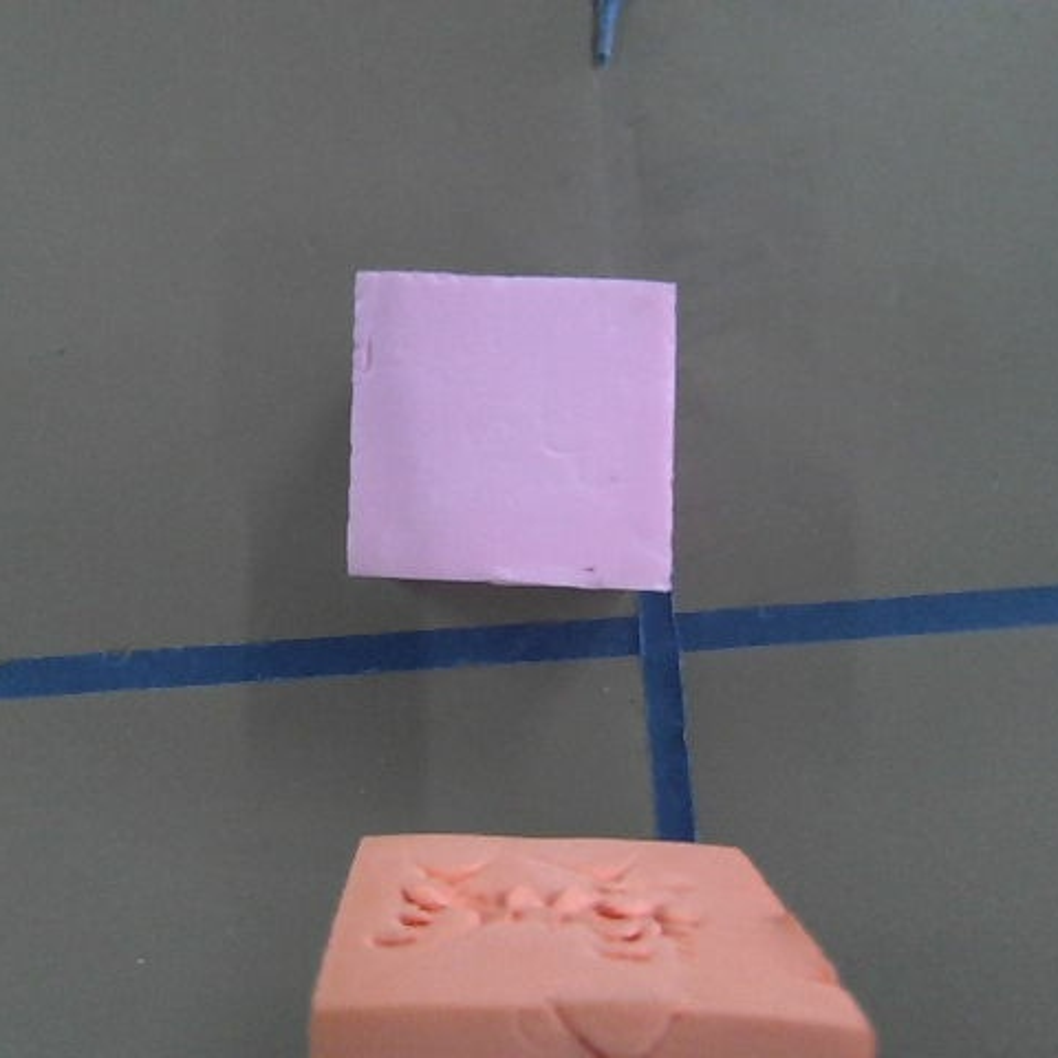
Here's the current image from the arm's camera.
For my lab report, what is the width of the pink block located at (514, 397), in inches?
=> 2.4
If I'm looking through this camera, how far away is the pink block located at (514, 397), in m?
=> 0.195
